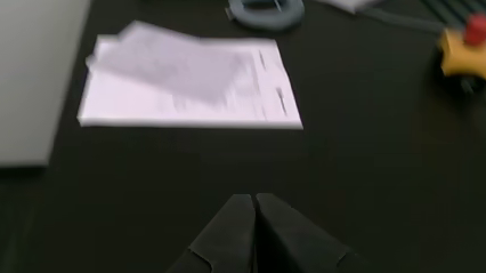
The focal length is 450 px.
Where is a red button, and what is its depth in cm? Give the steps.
Location: (482, 26)
Endpoints: (480, 14), (480, 45)
Size in pixels = 45 - 14 = 31 px
Real size: about 3.5 cm
Distance from the camera = focal length * real size / size in pixels = 450 * 3.5 / 31 = 50.8 cm
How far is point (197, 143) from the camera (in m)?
0.398
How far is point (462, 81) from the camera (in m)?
0.491
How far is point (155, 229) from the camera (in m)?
0.326
